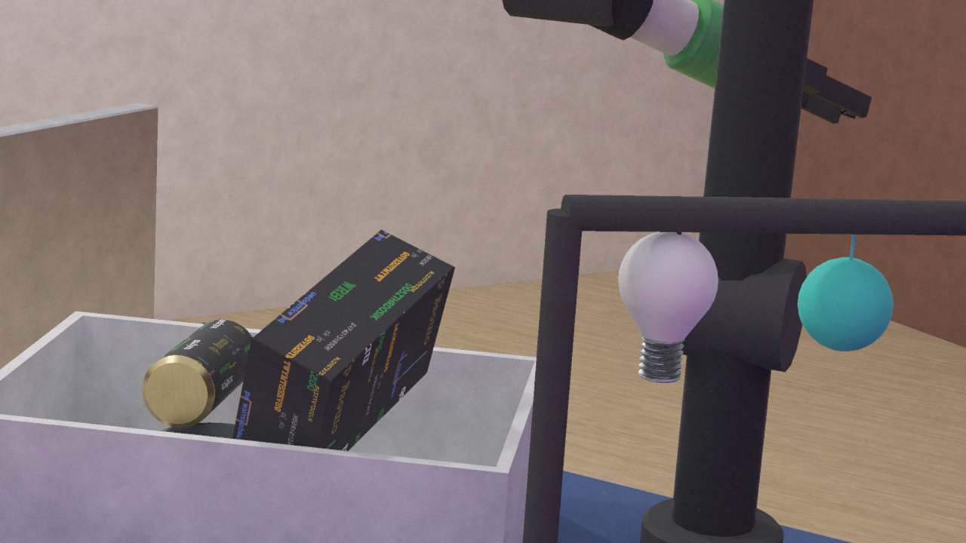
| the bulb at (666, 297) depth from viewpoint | 1.09 m |
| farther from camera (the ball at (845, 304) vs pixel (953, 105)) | Pixel (953, 105) |
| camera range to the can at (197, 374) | 1.34 m |
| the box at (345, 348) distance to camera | 1.25 m |
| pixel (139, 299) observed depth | 3.94 m |
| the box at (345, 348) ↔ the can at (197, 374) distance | 0.14 m |
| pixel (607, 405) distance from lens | 4.50 m |
